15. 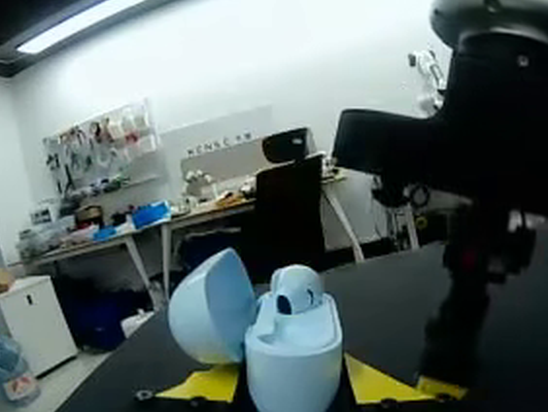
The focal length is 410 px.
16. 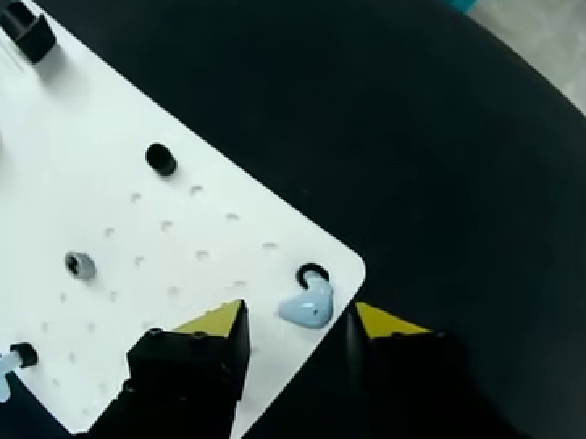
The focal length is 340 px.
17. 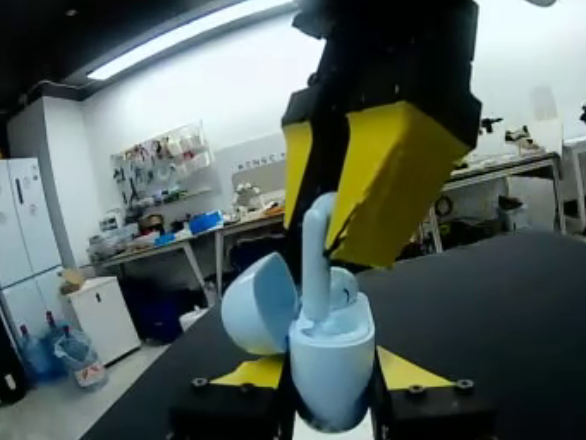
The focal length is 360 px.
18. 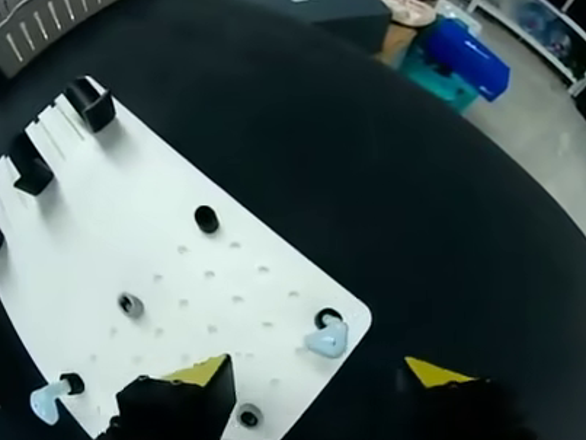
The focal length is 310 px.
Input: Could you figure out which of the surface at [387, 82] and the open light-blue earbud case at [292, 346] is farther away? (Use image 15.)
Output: The surface at [387, 82].
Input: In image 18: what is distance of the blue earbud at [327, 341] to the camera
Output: 0.11 m.
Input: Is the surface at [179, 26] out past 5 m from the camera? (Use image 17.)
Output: No.
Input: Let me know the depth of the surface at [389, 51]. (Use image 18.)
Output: 0.66 m.
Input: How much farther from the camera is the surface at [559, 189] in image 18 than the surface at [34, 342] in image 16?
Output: 1.10 m.
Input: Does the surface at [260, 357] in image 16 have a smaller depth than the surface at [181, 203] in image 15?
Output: Yes.
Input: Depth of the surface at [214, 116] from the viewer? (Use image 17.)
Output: 3.24 m.
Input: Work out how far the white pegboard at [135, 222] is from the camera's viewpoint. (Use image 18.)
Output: 0.16 m.
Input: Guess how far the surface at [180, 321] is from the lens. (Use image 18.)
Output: 0.14 m.
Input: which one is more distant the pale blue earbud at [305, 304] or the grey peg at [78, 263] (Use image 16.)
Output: The grey peg.
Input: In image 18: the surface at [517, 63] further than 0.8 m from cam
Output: Yes.
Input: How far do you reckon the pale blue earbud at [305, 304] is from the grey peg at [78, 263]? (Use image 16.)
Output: 0.10 m.
